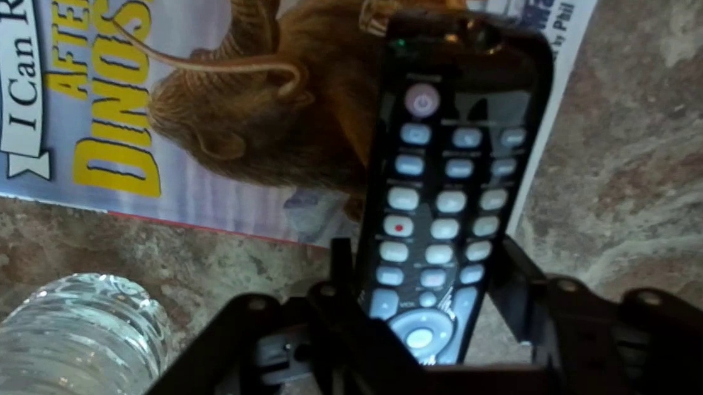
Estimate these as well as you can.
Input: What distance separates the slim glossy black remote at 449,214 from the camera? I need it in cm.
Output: about 14.3 cm
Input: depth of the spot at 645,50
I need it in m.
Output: about 0.188 m
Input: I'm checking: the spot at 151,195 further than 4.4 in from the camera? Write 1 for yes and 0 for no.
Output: 1
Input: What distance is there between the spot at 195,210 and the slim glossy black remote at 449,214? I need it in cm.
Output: about 10.7 cm
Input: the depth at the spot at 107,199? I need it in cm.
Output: about 18.7 cm
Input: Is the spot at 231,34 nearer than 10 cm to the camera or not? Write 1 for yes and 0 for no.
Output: 0
